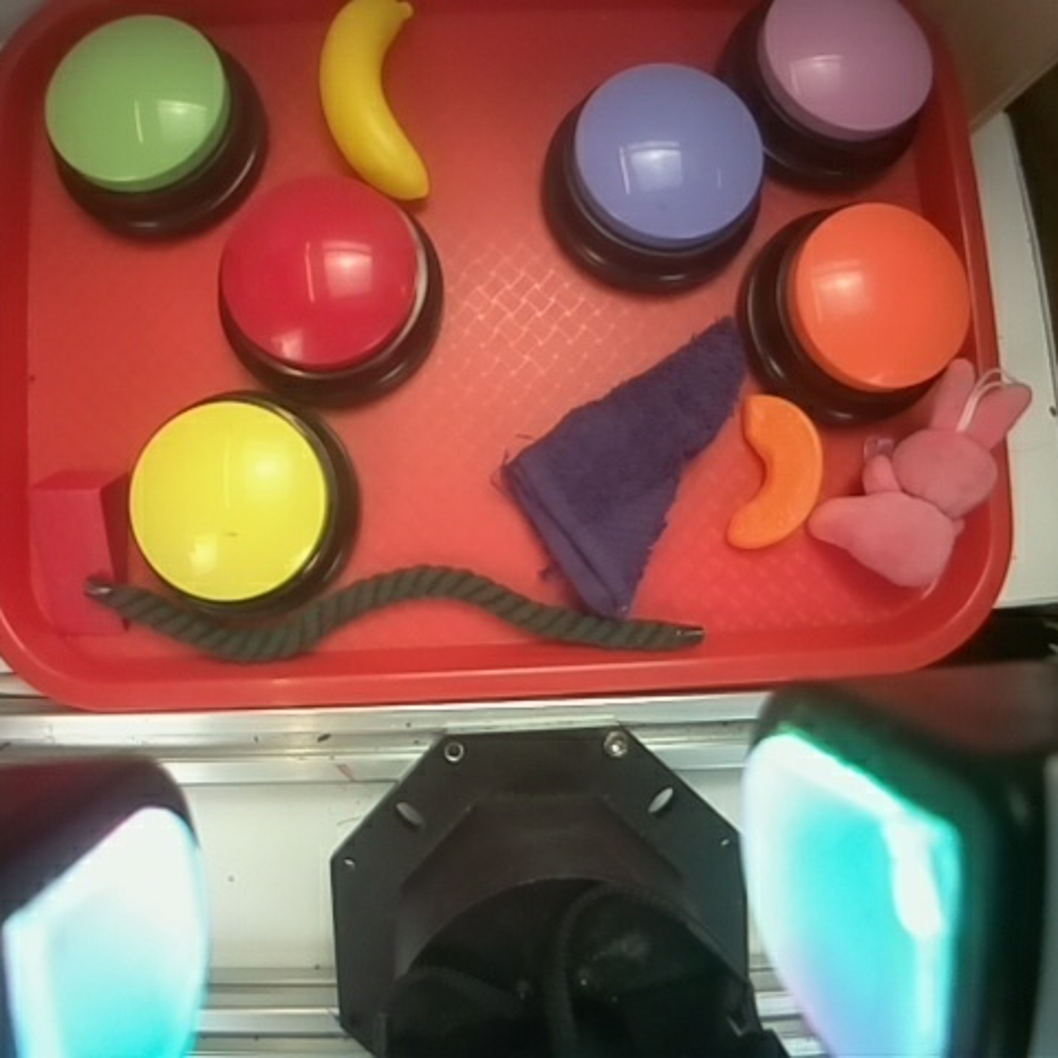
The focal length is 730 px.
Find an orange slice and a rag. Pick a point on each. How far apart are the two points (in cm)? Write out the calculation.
Orange slice: pixel (776, 468), depth ≈ 27.9 cm
Rag: pixel (629, 472), depth ≈ 27.5 cm
Difference in the image plane ≈ 5.9 cm
Depth difference = 27.9 − 27.5 = 0.4 cm
Distance = √(difference in the image plane² + depth difference²) = √(5.9² + 0.4²) = 5.9 cm
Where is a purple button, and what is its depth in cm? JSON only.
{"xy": [666, 159], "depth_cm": 25.9}
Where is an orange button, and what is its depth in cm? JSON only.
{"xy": [873, 298], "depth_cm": 25.9}
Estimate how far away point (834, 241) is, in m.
0.260
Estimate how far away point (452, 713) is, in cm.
27.7
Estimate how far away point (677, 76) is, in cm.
26.1
